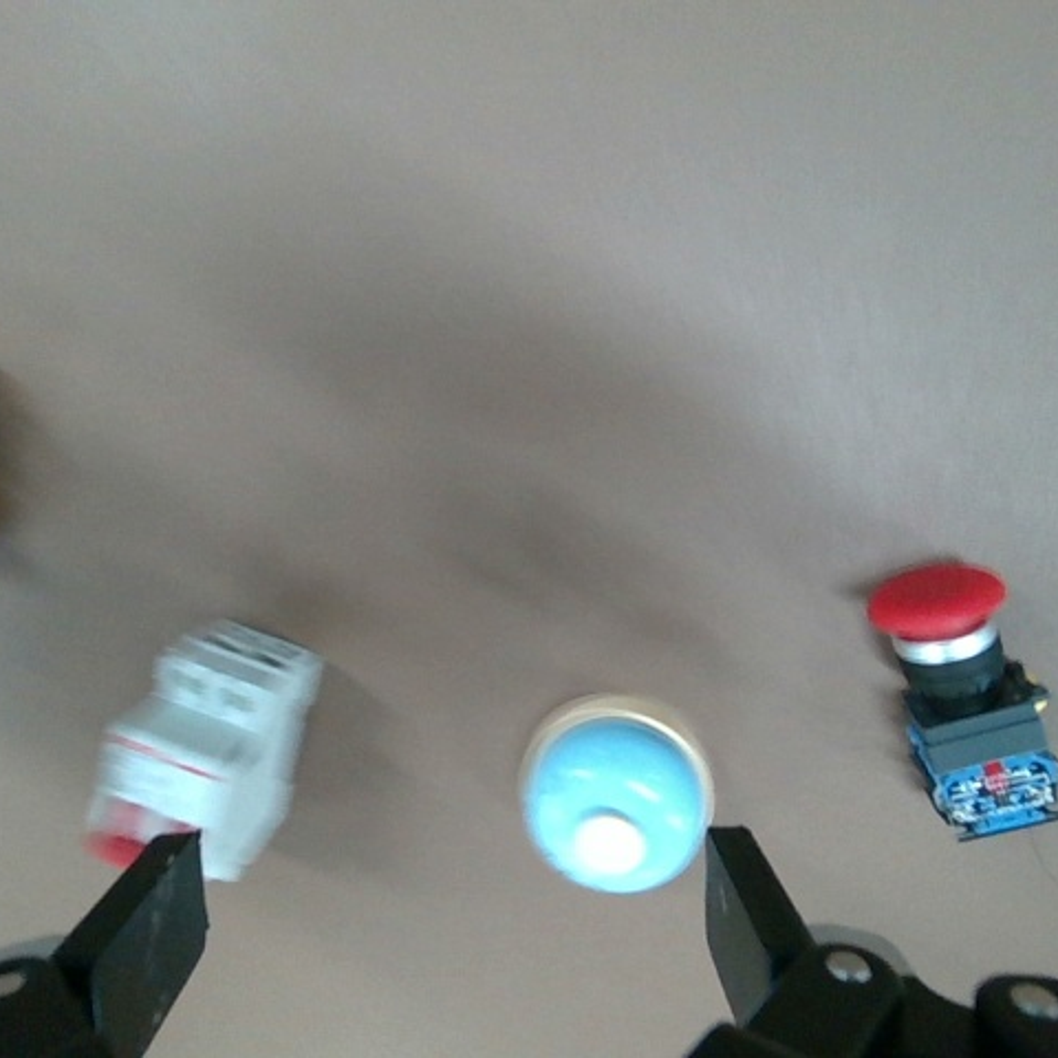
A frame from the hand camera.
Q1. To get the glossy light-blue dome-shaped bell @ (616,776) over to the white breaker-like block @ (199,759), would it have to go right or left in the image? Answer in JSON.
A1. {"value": "left"}

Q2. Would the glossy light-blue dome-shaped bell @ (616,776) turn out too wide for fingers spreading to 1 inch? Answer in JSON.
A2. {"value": true}

